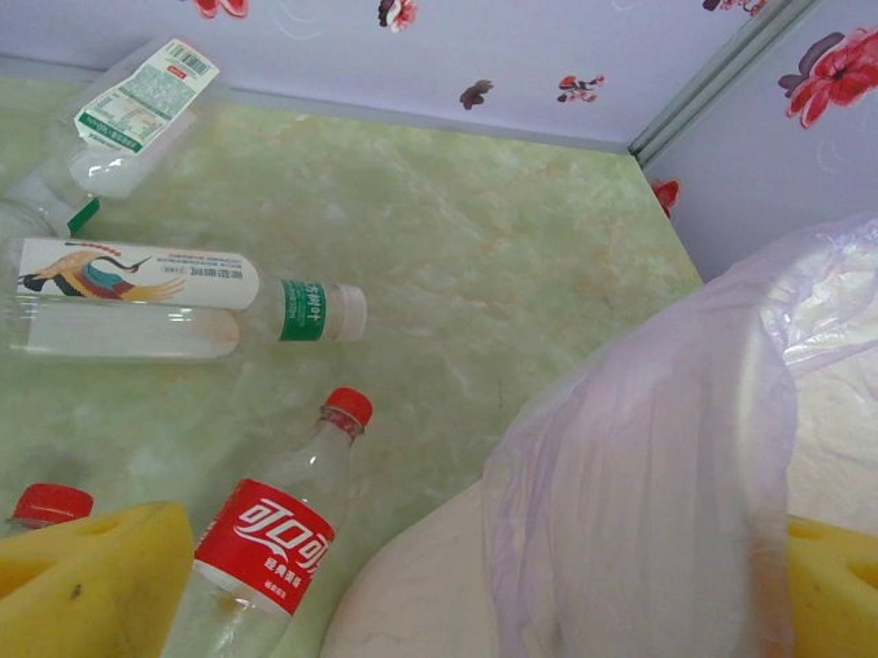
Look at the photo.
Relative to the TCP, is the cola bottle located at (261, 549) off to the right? No.
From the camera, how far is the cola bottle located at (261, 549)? 263 millimeters.
